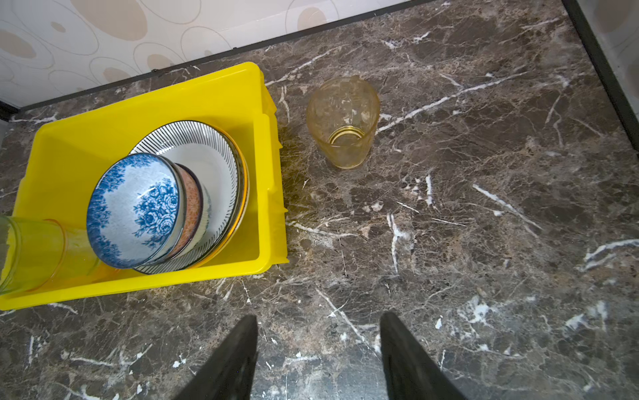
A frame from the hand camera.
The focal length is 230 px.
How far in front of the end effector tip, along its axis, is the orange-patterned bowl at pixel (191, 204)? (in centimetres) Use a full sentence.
The forward offset of the orange-patterned bowl at pixel (191, 204) from the gripper's fingertips along the tool axis is 15.5 cm.
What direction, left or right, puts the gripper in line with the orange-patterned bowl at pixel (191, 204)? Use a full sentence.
With the gripper as reference, the orange-patterned bowl at pixel (191, 204) sits to the left.
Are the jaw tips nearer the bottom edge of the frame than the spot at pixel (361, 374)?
No.
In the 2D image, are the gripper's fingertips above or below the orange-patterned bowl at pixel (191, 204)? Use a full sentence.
The gripper's fingertips appear below the orange-patterned bowl at pixel (191, 204) in the 2D image.
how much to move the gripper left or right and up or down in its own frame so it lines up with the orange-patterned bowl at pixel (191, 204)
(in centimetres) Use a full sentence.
The in-plane displacement from the gripper axis to the orange-patterned bowl at pixel (191, 204) amounts to 13.6 cm to the left and 2.9 cm down.
